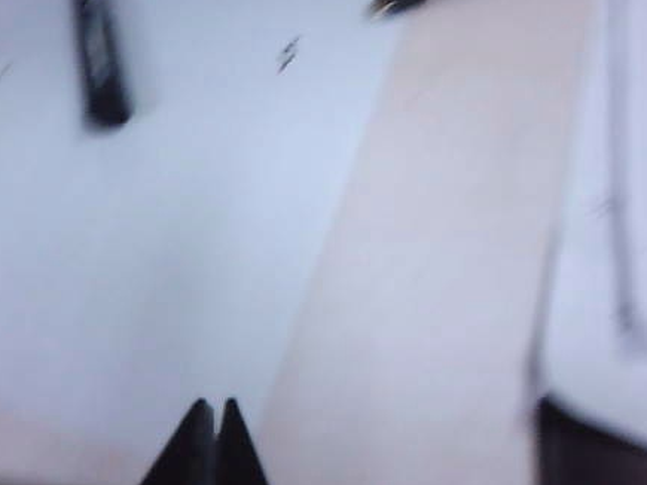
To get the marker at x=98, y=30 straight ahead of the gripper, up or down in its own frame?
Down.

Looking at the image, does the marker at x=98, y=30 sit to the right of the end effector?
No.

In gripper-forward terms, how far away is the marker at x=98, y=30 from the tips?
Approx. 21.0 centimetres.

